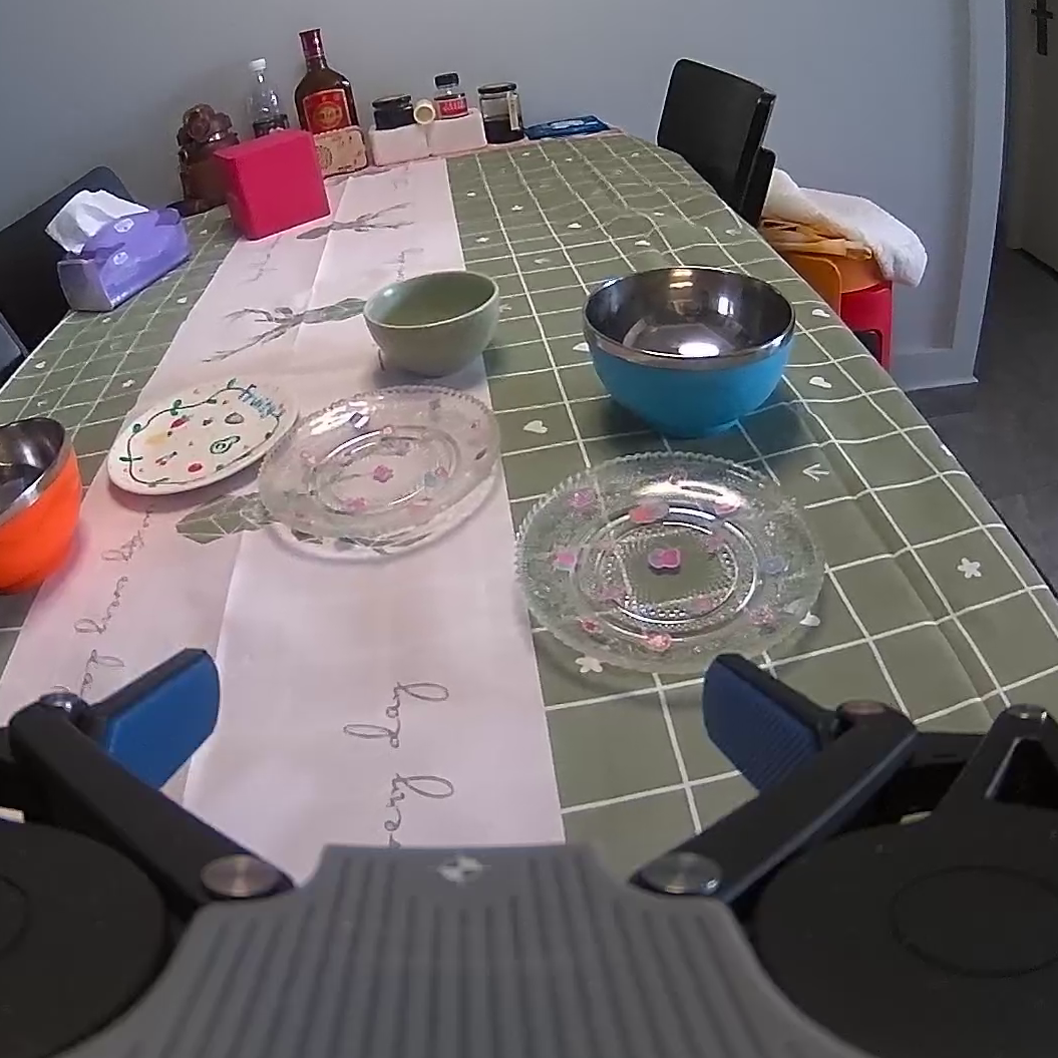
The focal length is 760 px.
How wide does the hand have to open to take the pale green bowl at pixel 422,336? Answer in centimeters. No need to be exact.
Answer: Approximately 9 centimeters.
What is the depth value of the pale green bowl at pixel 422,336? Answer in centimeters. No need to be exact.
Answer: Approximately 51 centimeters.
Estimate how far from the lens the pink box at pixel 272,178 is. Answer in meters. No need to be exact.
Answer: Approximately 0.92 meters.
